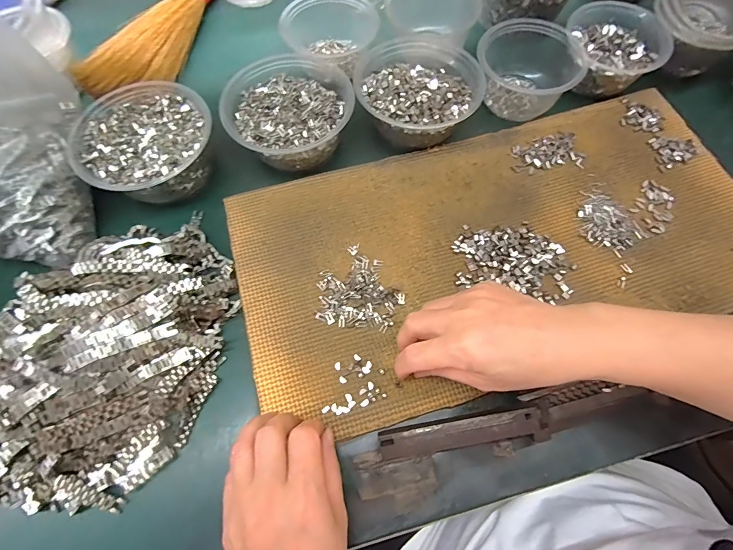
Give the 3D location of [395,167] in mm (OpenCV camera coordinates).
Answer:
(32, -120, 402)

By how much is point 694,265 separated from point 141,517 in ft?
1.761

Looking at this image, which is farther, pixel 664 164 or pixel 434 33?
pixel 434 33

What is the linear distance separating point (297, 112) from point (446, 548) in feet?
1.534

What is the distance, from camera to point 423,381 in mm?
311

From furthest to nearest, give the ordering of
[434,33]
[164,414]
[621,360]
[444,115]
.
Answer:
[434,33] > [444,115] > [164,414] > [621,360]

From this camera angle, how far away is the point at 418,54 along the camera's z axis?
0.423 meters

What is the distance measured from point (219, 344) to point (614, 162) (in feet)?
1.485

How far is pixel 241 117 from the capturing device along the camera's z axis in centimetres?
38.2

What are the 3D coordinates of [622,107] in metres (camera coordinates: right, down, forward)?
(0.305, -0.199, 0.429)

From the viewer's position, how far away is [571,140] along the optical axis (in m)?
0.406

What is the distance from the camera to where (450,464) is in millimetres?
294

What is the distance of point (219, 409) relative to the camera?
31.4cm

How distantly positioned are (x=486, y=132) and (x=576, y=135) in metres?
0.098

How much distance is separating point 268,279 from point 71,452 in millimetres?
202

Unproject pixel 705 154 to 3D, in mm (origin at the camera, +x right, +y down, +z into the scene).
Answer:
(371, -132, 395)

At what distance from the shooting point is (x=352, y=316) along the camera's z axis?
33.4 centimetres

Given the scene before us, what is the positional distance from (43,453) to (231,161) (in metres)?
0.329

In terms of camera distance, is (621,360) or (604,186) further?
(604,186)

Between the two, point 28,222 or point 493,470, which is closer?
point 493,470

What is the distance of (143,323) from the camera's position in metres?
0.294

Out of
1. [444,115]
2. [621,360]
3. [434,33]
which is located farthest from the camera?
[434,33]

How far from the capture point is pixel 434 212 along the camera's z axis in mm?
380
